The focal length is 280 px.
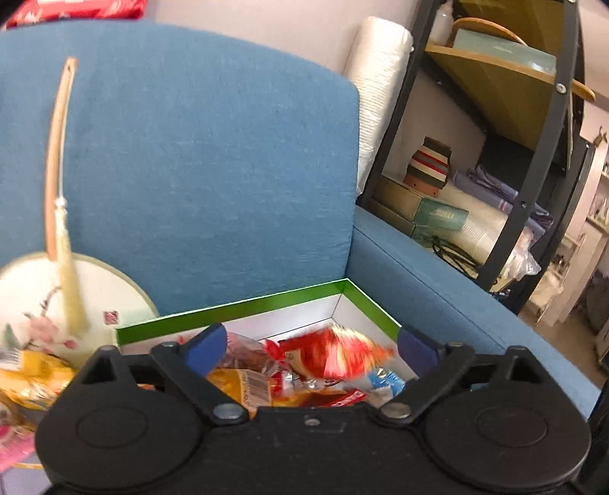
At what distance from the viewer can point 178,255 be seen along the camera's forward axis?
0.228 meters

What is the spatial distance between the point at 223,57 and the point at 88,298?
9.65 inches

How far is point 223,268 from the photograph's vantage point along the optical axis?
0.259 m

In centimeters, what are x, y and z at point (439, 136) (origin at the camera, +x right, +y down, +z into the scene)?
(28.0, -27.7, 53.6)

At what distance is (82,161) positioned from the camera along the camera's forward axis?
0.155m

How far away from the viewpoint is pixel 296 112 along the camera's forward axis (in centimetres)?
26.8

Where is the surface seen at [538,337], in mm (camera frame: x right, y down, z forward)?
(264, 88, 243)

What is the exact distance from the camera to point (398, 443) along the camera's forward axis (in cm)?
5.1

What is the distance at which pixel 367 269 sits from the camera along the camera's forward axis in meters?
0.348

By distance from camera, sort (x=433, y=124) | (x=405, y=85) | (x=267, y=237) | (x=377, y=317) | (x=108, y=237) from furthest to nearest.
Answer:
(x=433, y=124), (x=405, y=85), (x=377, y=317), (x=267, y=237), (x=108, y=237)

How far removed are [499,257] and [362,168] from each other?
0.725 feet

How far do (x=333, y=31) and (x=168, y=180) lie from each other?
12.59 inches

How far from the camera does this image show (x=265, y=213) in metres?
0.273

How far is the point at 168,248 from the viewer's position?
221mm

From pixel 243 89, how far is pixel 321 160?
118 mm

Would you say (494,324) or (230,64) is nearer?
(230,64)

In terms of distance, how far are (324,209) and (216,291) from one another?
14.8 centimetres

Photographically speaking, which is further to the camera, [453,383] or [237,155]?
[237,155]

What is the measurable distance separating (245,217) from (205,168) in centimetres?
6.1

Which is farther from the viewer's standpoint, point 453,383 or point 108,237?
point 108,237

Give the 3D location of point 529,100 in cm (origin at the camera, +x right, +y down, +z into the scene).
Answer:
(37.6, -27.9, 31.9)

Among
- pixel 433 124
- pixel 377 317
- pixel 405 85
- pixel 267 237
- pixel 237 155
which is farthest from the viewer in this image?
pixel 433 124

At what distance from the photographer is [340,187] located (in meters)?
0.326
